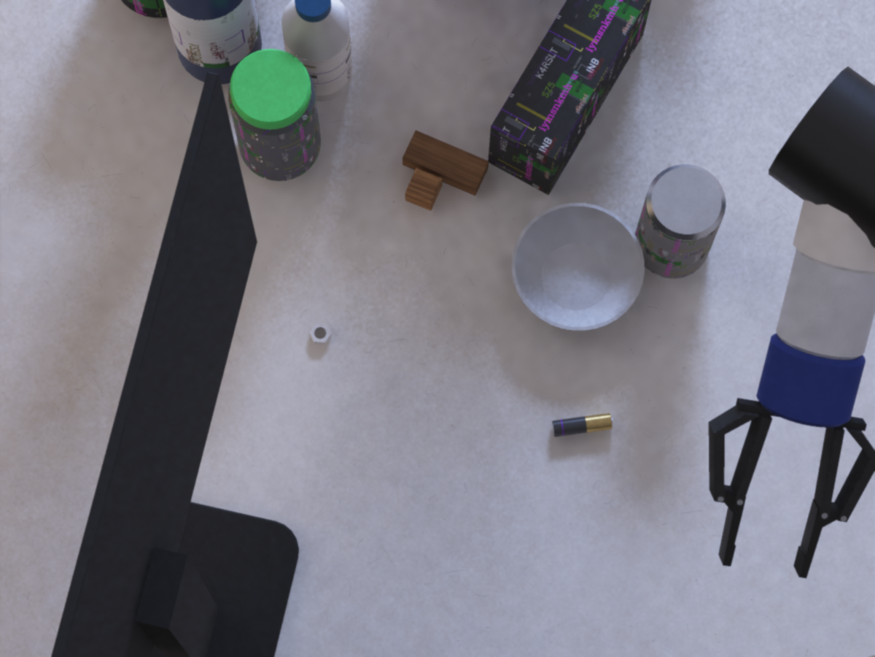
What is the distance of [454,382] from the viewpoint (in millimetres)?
2057

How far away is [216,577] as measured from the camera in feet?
6.57

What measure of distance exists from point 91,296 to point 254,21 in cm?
27.6

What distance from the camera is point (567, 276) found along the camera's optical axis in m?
2.08

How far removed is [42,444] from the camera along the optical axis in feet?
6.69

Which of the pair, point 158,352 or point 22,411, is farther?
point 22,411

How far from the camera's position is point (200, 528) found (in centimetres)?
201.2

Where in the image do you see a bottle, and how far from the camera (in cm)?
(320,43), 200.2 cm

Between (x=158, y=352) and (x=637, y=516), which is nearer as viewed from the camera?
(x=158, y=352)

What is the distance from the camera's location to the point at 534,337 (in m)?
2.07

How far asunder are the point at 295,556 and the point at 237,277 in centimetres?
27.1

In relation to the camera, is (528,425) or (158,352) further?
(528,425)

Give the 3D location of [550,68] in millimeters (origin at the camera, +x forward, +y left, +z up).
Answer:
(2029, -96, 220)

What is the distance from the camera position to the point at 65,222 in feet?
6.86

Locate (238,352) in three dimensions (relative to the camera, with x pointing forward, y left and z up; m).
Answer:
(2.062, 0.172, -0.020)

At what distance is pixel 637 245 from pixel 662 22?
0.738 ft

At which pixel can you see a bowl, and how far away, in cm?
(577,266), 207.9 cm

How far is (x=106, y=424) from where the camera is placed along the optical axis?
6.710 ft

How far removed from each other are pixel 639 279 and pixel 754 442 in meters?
0.30
